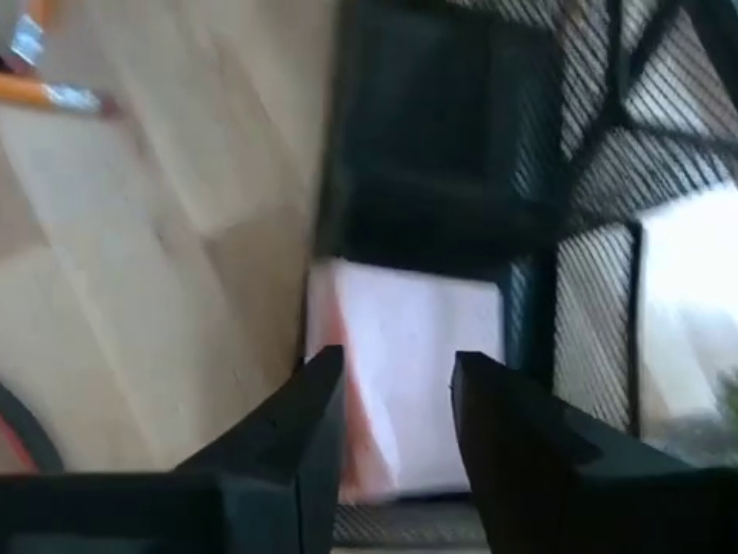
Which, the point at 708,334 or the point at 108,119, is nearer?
the point at 108,119

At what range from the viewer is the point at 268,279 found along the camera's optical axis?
0.178 meters

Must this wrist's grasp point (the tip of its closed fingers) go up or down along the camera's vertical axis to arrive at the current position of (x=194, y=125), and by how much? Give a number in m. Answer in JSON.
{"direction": "up", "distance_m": 0.073}

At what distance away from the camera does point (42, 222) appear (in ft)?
0.521

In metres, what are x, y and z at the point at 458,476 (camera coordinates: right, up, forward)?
(0.026, -0.057, 0.143)

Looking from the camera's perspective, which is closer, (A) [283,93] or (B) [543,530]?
(B) [543,530]

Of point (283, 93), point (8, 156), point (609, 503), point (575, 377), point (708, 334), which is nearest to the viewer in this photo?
point (609, 503)

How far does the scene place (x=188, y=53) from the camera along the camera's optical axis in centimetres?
18.0

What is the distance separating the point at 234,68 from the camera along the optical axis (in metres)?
0.184

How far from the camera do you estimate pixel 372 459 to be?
5.27 inches

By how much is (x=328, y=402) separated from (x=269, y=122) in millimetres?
136

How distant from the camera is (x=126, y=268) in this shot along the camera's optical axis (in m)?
0.165

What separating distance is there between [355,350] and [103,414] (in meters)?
0.089

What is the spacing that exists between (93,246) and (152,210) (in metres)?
0.023

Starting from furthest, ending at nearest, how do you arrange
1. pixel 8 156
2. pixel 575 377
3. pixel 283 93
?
pixel 575 377
pixel 283 93
pixel 8 156

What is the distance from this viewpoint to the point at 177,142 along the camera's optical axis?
0.573 feet

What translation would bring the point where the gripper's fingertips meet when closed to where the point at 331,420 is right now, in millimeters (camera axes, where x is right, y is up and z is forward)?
(-14, -4, -30)

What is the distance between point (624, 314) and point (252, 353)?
6.27 inches

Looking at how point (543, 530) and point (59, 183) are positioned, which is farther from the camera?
point (59, 183)

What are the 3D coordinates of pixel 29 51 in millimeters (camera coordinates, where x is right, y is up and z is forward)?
(-115, 76, 164)

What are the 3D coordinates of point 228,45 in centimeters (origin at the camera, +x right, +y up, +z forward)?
(-5.3, 8.7, 18.4)

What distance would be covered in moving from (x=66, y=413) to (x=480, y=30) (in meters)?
0.199

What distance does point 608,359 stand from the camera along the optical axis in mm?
215

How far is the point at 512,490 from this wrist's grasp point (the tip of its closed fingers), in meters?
0.040

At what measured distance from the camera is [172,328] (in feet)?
0.547

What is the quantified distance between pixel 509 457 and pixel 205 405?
12.1cm

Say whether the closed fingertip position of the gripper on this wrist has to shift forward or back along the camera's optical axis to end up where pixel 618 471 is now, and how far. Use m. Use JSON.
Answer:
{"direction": "back", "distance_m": 0.053}
